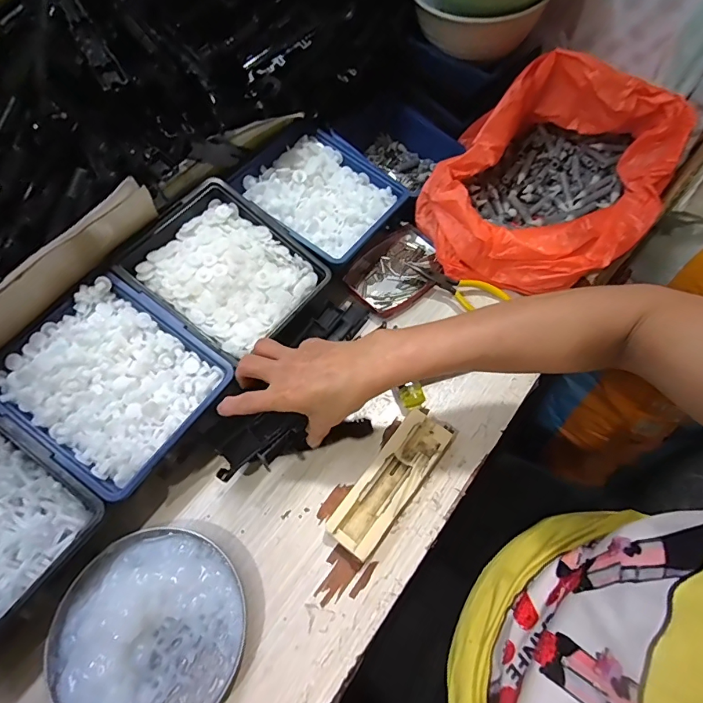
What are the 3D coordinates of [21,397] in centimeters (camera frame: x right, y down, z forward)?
(-27.3, 3.8, 36.8)

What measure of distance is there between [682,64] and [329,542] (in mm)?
604

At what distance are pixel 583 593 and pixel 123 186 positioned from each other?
1.496 feet

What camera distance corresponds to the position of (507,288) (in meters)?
0.509

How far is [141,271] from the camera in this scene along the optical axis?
0.430 m

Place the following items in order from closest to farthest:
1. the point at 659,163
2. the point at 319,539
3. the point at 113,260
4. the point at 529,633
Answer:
1. the point at 529,633
2. the point at 319,539
3. the point at 113,260
4. the point at 659,163

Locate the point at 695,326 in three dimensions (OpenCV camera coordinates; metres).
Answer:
(0.215, -0.016, 0.278)

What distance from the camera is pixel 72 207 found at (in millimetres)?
391

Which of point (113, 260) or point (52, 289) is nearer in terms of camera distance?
point (52, 289)

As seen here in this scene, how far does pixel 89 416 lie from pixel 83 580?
0.132 meters

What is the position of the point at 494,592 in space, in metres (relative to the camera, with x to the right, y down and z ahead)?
(0.135, 0.228, 0.422)

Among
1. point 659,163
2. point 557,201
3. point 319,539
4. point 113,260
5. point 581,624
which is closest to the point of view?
point 581,624

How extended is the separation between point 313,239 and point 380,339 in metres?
0.200

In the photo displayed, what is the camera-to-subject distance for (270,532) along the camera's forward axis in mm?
391

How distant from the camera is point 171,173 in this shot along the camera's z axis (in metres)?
0.430

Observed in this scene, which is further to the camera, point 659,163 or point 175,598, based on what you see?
point 659,163

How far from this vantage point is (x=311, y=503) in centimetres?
40.3

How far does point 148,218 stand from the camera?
430 mm

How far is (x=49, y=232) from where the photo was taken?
1.252ft

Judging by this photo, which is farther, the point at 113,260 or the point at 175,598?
the point at 113,260

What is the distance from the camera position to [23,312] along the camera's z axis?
0.386 m

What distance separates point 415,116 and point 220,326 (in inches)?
14.85

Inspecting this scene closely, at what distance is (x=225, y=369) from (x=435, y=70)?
0.437 meters
